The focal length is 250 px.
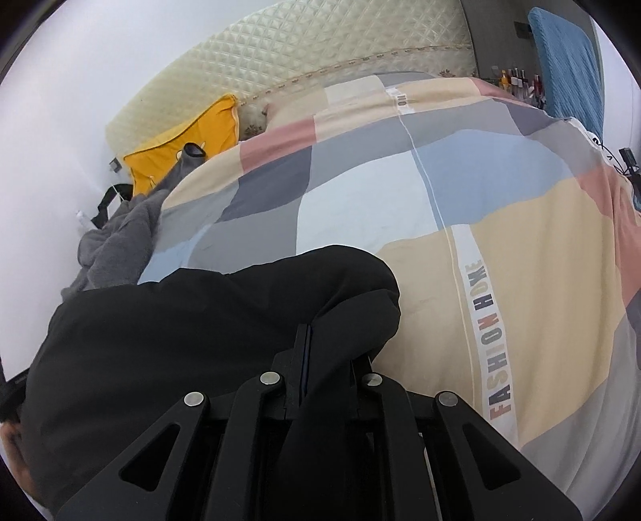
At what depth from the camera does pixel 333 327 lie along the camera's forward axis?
106mm

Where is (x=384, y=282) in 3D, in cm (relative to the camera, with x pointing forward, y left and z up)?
(13.9, -3.9, -0.9)

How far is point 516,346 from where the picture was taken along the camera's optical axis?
140 mm

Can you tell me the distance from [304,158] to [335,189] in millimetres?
152

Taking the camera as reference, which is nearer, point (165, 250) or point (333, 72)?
point (165, 250)

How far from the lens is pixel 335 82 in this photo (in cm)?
63.0

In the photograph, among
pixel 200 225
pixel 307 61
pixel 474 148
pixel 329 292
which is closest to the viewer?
pixel 329 292

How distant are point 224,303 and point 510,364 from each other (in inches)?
8.21

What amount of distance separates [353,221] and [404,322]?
0.476 feet

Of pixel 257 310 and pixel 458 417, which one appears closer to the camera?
pixel 458 417

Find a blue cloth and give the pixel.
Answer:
[568,59]

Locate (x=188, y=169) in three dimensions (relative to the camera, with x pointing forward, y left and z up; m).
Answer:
(0.675, 0.419, 0.318)

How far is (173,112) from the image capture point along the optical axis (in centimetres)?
76.4

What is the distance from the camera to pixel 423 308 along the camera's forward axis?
199 millimetres

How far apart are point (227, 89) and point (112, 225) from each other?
663 mm

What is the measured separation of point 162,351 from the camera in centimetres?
11.6

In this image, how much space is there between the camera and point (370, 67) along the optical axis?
2.134 feet

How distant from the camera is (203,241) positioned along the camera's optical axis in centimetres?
39.2
